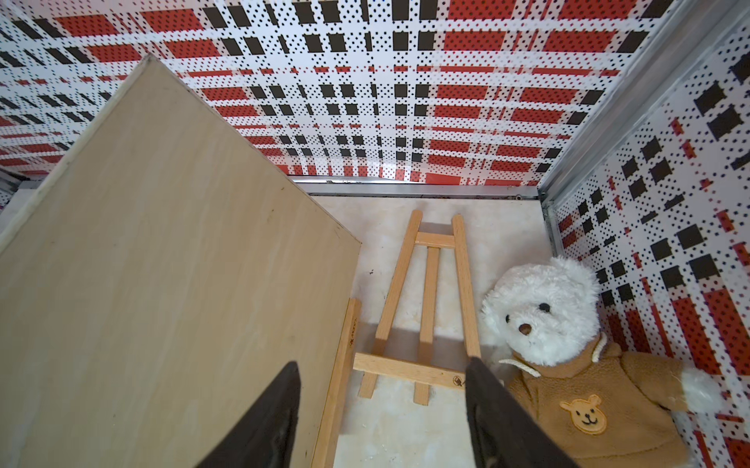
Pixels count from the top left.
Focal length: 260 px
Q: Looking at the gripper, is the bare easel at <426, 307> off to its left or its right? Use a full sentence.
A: With the gripper as reference, the bare easel at <426, 307> sits to the right.
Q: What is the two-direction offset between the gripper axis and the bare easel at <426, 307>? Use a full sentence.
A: The sideways and vertical offset from the gripper's axis to the bare easel at <426, 307> is 7.3 cm to the right and 19.2 cm down.
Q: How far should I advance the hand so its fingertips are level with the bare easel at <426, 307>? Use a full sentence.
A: Only counting the approach direction, the bare easel at <426, 307> is forward of the fingertip plane by 25.1 cm.
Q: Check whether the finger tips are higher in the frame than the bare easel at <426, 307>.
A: No.
